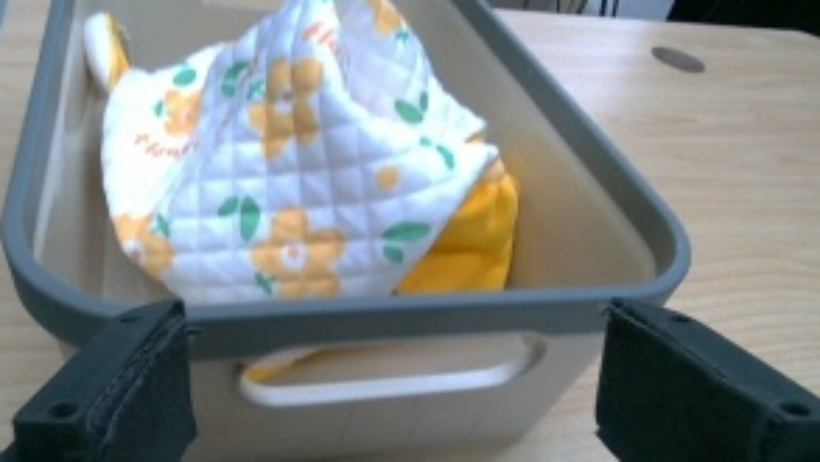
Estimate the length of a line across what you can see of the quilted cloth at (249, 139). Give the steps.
True size ≈ 15.4 cm
Edge pixels: (102, 149), (482, 124)
Size in pixels = √((482 − 102)² + (149 − 124)²) = 381 px
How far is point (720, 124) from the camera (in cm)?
46.1
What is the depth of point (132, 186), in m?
0.213
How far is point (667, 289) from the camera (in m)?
0.167
